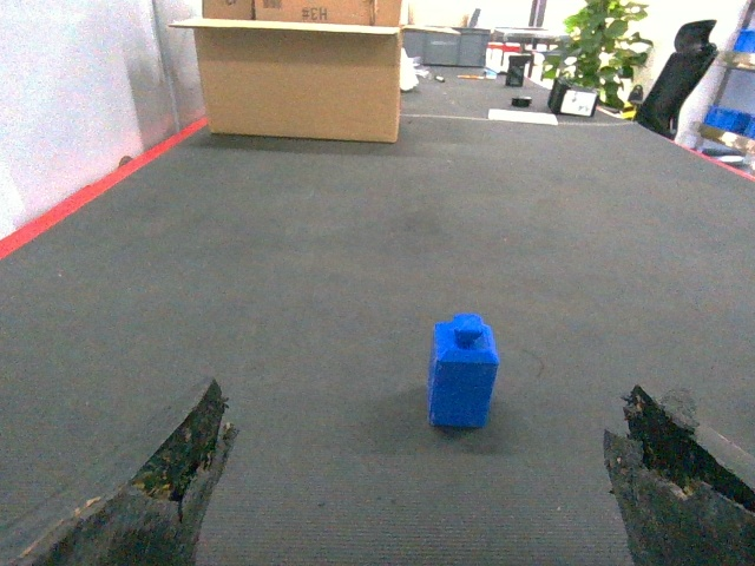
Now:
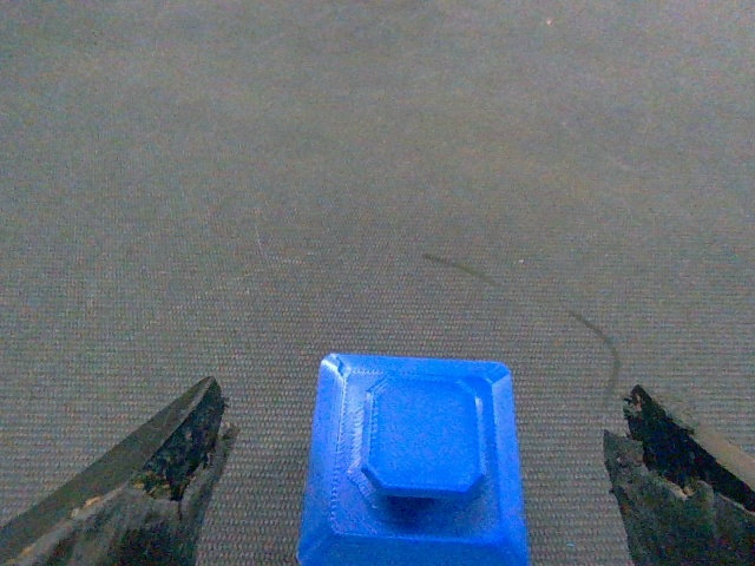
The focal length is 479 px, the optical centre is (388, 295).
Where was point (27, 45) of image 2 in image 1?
[252, 249]
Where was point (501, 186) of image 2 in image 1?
[494, 304]
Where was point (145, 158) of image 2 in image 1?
[324, 294]
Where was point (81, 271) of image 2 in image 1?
[311, 334]
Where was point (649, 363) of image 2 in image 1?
[565, 365]
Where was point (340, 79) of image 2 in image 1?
[409, 262]
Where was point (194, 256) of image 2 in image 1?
[358, 329]
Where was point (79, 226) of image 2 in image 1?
[304, 318]
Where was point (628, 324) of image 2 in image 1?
[555, 353]
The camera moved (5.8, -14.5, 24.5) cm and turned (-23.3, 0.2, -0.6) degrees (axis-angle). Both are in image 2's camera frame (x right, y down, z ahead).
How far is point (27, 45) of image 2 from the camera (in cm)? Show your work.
Match in image 1: (252, 249)
Lens distortion: small
Without the rotation = (252, 249) rotated by (23.3, -0.2, 0.6) degrees = (233, 30)
Shift in x = 233 - 27 = 206 px
Pixels from centre = 233 - 388 = -155 px
Depth = (focal length * move right - pixels from centre * move ahead) / shift = (479 * 5.8 - (-155) * 24.5) / 206 = (2778.2 - (-3797.5)) / 206 = 6575.7 / 206 = 31.9 cm
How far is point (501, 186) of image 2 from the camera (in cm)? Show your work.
Match in image 1: (494, 304)
Lens distortion: small
Without the rotation = (494, 304) rotated by (23.3, -0.2, 0.6) degrees = (502, 101)
Shift in y = 101 - 186 = -85 px
Pixels from centre = 101 - 295 = -194 px
Depth = (focal length * move down - pixels from centre * move ahead) / shift = (479 * (-14.5) - (-194) * 24.5) / (-85) = (-6945.5 - (-4753)) / (-85) = -2192.5 / (-85) = 25.8 cm
